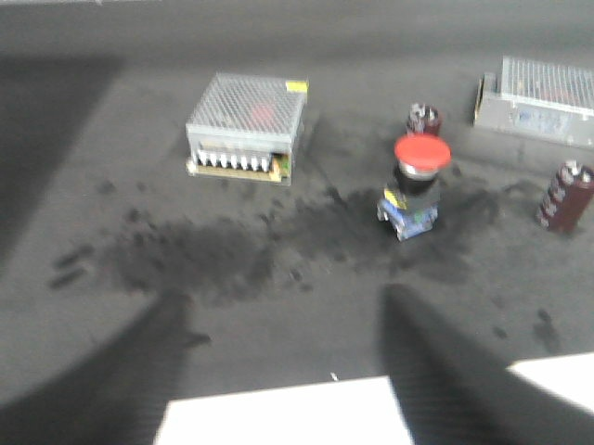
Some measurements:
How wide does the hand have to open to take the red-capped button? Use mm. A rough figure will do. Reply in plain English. About 39 mm, judging by the image.
